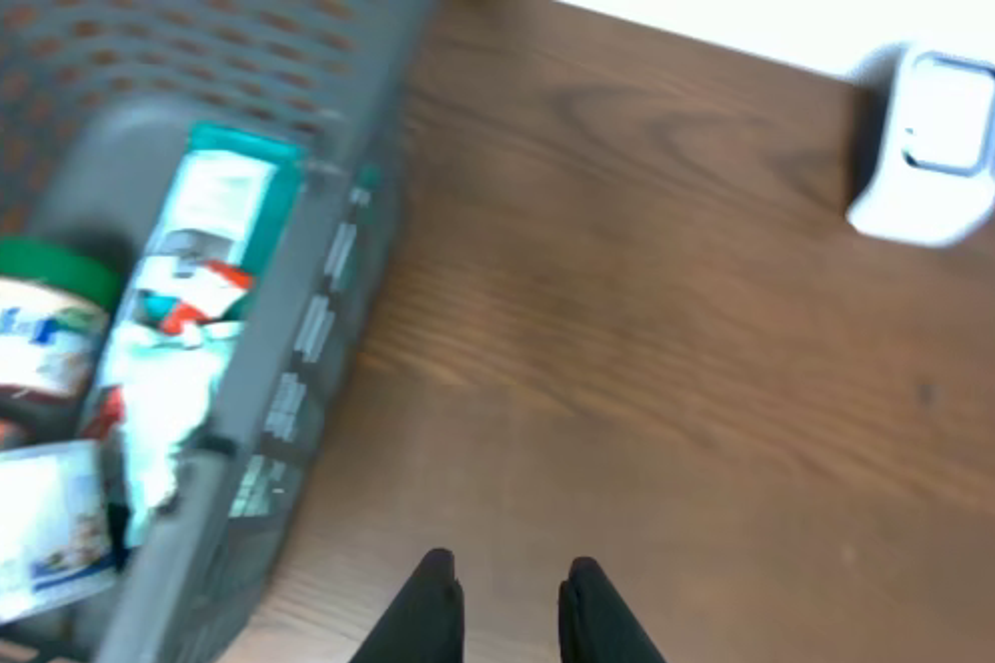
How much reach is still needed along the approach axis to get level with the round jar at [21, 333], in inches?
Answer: Approx. 10.1 inches
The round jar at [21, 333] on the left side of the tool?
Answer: Yes
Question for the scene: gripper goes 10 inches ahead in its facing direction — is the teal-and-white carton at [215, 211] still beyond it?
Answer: Yes
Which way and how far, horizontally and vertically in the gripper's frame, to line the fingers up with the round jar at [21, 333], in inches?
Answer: Left 11.0 inches, down 2.8 inches
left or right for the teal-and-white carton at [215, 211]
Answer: Left
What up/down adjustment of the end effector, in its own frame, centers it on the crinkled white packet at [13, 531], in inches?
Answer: Down 5.8 inches
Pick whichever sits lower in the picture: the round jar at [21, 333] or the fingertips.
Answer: The fingertips
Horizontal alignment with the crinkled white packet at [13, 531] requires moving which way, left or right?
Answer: Left
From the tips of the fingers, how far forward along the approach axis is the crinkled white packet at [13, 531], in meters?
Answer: Approx. 0.181 meters
